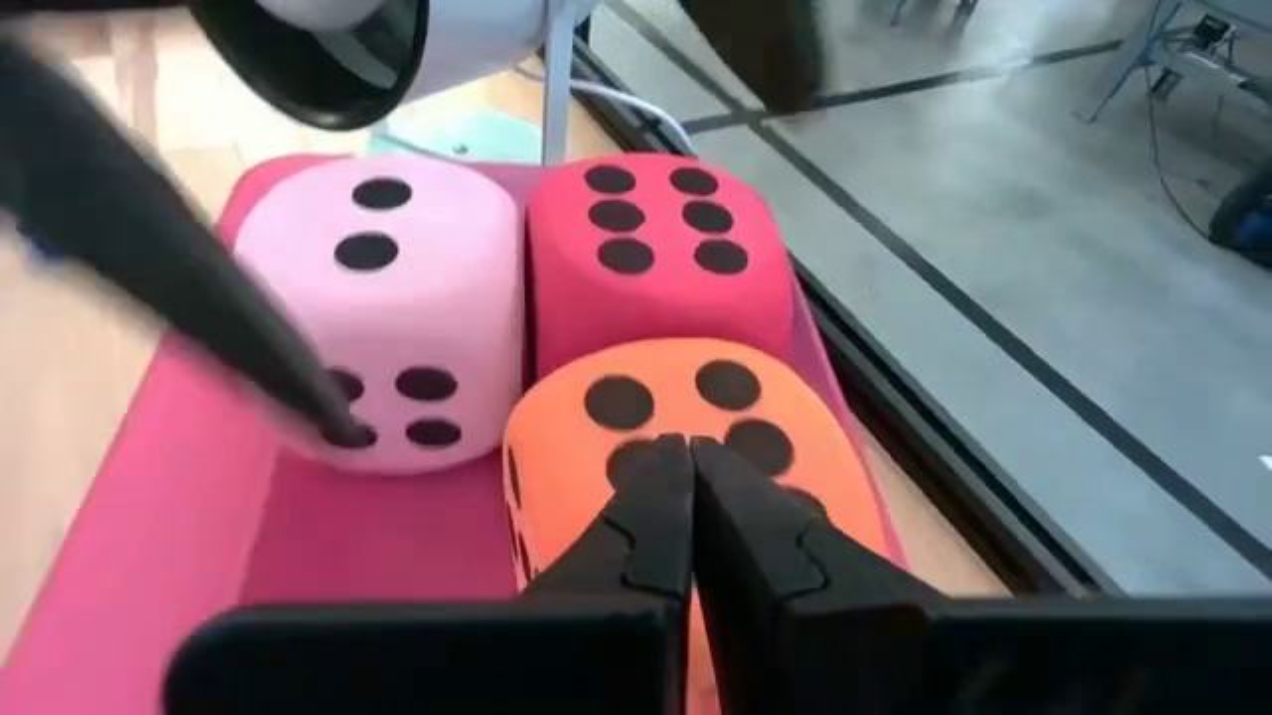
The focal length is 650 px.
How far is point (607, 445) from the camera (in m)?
0.146
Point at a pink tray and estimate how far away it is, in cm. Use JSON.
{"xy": [235, 513], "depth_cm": 19.7}
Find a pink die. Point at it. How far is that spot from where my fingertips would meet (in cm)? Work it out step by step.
Where the fingertips would meet: at (695, 466), depth ≈ 10.9 cm
Pink die: at (378, 241), depth ≈ 18.1 cm
Forward = object depth - fingertip depth = 18.1 - 10.9 = 7.2 cm
Right of the fingertips ≈ -8.2 cm
Down from the fingertips ≈ -5.1 cm
Total distance = sqrt(forward^2 + right^2 + down^2) = sqrt(7.2^2 + (-8.2)^2 + (-5.1)^2) = 12.0 cm
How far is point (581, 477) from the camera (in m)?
0.139
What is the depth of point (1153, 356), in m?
1.659
